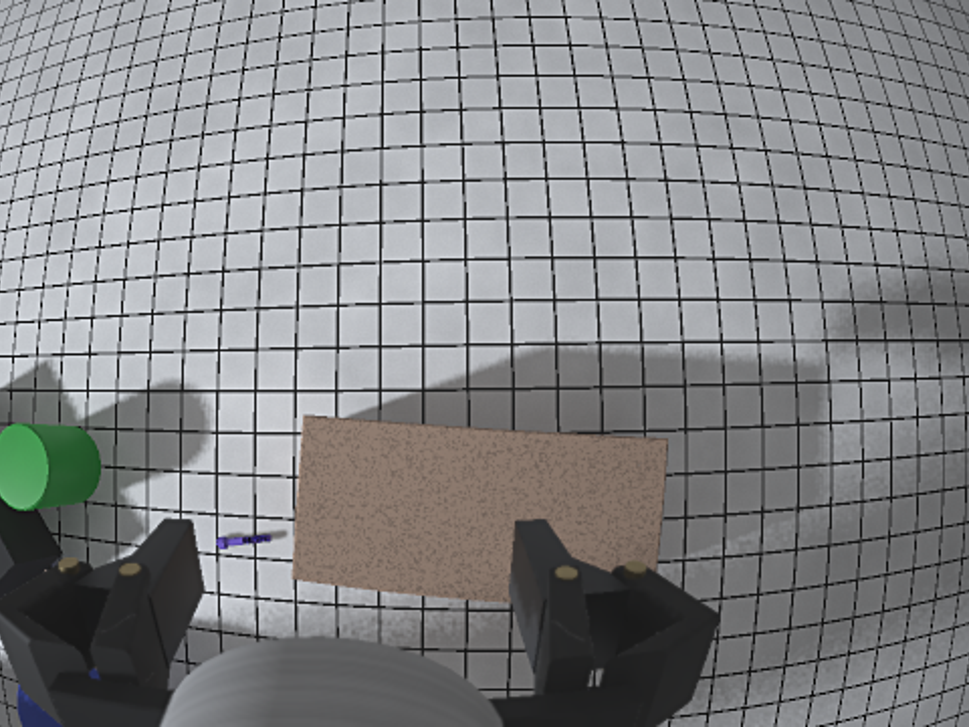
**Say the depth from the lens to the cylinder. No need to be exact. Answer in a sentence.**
The cylinder sits 25 cm from the camera.

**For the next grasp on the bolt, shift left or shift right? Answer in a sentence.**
Measured against the claw, the bolt lies left.

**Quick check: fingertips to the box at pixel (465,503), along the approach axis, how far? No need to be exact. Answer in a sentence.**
In the pointing direction, the distance still to close between the jaws and the box at pixel (465,503) is 7 cm.

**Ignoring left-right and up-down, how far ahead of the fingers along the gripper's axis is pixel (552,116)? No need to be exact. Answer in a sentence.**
Ignoring sideways offset, pixel (552,116) is ahead of the fingertips along the tool axis by 18 cm.

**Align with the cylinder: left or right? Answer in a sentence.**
The cylinder lies to the gripper's left.

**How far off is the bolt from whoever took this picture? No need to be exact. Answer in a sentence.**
The depth of the bolt is 27 cm.

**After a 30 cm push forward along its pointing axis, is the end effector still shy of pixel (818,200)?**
No

